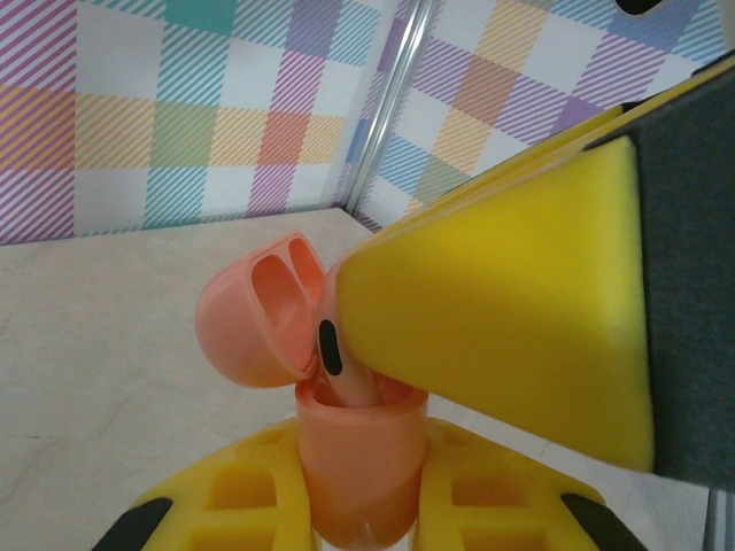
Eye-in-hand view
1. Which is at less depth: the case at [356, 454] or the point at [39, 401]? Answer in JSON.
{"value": "case at [356, 454]"}
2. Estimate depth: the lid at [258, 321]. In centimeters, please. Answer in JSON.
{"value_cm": 6.1}
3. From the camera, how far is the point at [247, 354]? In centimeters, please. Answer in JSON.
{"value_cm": 6.3}
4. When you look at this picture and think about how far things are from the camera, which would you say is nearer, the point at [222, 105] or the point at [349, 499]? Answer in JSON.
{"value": "point at [349, 499]"}
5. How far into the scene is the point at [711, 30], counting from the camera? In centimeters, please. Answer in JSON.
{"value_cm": 55.0}
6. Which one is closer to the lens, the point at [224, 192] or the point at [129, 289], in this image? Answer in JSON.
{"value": "point at [129, 289]"}
